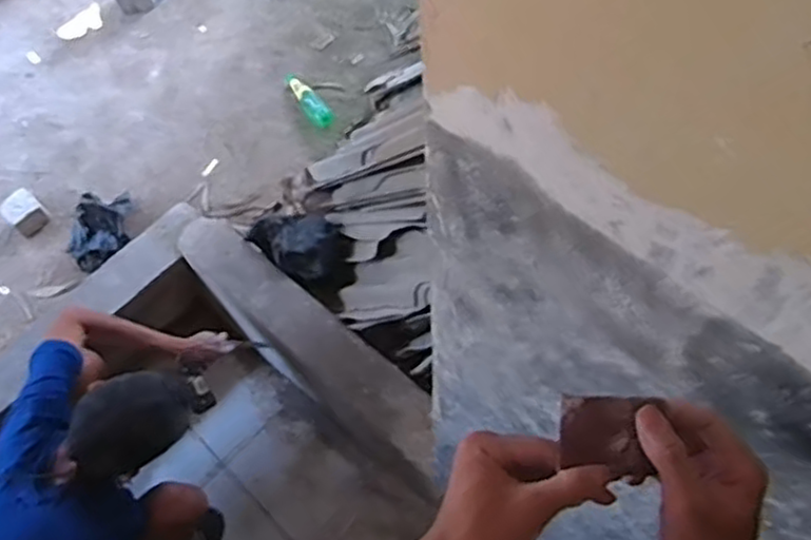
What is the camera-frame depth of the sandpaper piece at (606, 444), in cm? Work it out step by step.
Opposite edges: (561, 405), (664, 405)
True span parallel to the image plane ≈ 6.4 cm
Span in pixels = 664 - 561 = 103 px
Focal length ≈ 740 px
Depth = focal length · true span / span in pixels = 740 · 6.4 / 103 = 46.0 cm
